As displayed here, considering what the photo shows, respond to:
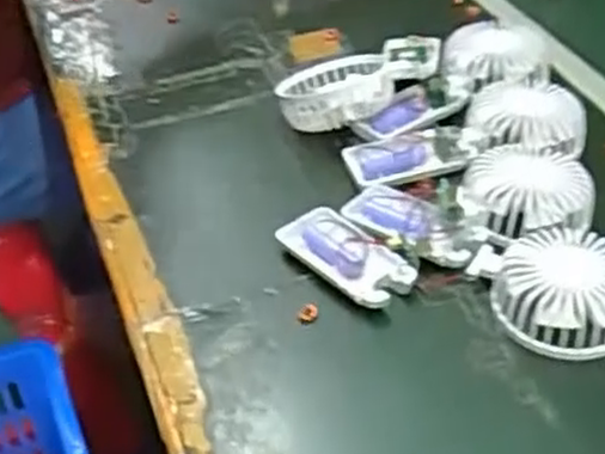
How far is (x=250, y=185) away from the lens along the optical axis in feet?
2.120

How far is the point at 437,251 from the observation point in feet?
1.854

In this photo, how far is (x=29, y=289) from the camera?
1.035 meters

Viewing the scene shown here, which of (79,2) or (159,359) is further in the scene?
(79,2)

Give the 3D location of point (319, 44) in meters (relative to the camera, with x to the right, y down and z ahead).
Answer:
(0.016, -0.160, 0.780)

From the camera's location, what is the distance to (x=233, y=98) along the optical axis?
2.409 feet

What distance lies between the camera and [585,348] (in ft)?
1.661

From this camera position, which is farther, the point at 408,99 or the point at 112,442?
the point at 112,442

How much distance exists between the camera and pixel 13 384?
0.942 m

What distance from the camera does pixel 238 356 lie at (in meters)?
0.537

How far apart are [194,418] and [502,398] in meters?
0.175

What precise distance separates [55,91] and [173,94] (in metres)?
0.103

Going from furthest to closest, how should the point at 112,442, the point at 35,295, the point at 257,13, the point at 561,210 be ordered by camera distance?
1. the point at 112,442
2. the point at 35,295
3. the point at 257,13
4. the point at 561,210

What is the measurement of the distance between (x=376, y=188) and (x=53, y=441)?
0.601 m

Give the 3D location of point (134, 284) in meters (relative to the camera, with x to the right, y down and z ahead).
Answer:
(-0.110, 0.038, 0.583)

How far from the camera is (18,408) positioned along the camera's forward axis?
3.162 ft

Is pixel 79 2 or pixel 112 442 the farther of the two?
pixel 112 442

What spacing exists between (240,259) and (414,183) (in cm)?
13.6

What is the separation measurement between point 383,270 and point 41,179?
1.537 feet

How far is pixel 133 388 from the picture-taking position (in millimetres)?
1201

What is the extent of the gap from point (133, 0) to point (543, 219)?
0.488m

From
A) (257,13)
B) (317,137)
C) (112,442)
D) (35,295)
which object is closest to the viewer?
(317,137)

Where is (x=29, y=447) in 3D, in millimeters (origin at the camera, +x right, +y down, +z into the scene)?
(-311, 251, 1011)
